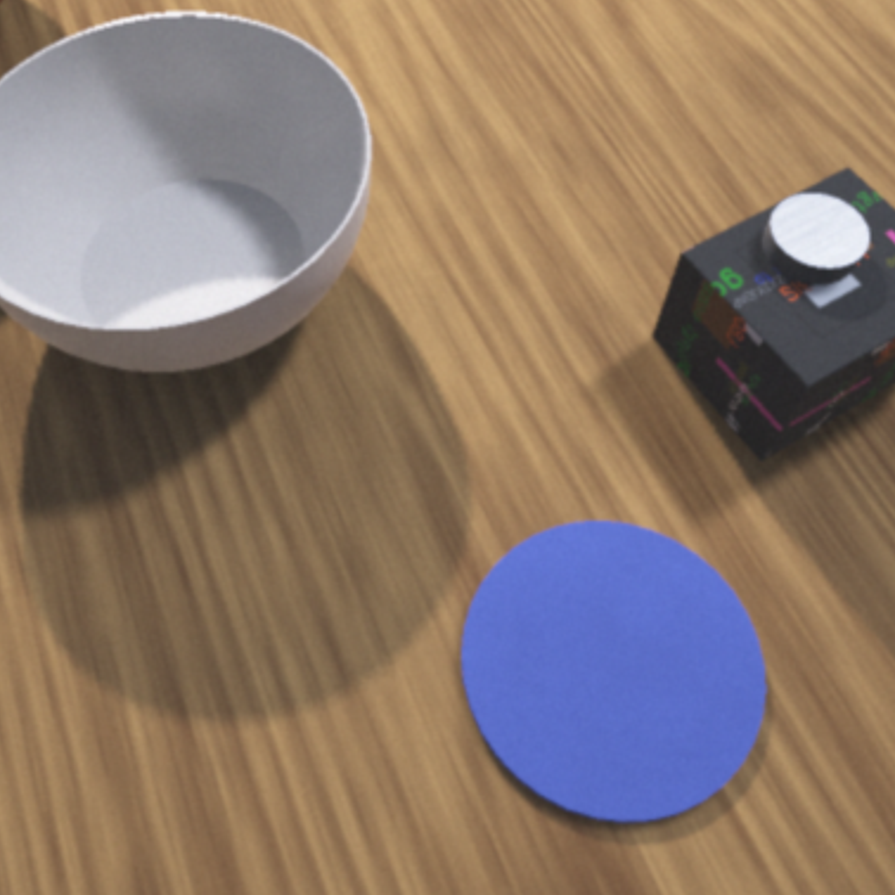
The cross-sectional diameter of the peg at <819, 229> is 3 centimeters.
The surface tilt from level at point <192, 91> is 66 deg.
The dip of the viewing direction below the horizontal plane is 62 deg.
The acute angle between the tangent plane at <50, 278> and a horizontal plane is 47 deg.
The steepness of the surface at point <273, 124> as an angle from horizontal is 58 deg.
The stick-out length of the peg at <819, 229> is 1 centimeter.
